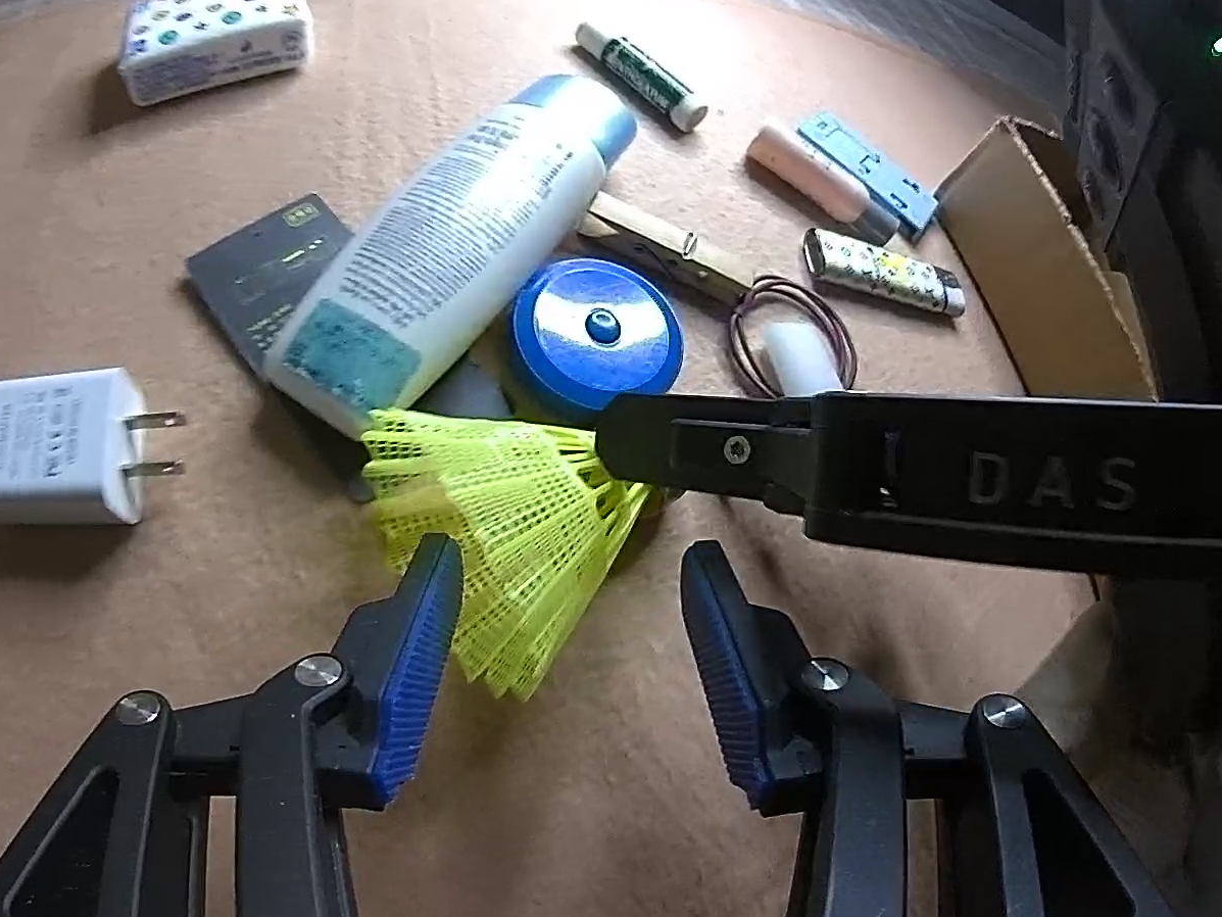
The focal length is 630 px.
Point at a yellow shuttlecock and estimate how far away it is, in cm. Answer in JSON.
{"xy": [514, 523], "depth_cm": 12.0}
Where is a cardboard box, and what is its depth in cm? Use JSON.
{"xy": [1036, 261], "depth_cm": 21.5}
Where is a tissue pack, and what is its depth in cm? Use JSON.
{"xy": [216, 32], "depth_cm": 17.3}
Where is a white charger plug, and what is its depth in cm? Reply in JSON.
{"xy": [52, 446], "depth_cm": 10.9}
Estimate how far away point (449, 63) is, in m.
0.228
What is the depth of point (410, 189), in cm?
16.4
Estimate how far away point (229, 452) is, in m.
0.143
